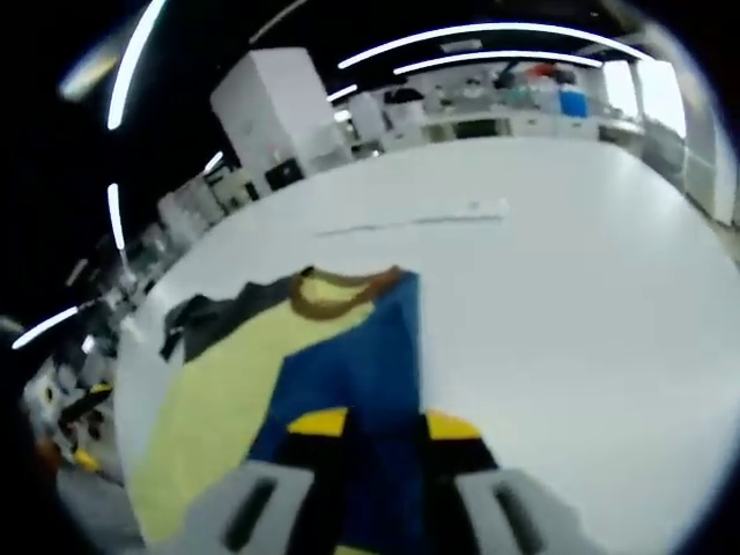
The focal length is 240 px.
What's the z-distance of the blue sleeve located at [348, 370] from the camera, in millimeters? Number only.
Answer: 151
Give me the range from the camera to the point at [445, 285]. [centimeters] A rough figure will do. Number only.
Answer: 21
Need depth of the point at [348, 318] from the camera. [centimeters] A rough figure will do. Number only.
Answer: 21
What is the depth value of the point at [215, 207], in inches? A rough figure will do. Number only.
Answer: 193
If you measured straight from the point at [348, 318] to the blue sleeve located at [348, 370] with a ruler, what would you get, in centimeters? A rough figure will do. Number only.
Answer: 6
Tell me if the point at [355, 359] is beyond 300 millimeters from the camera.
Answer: no
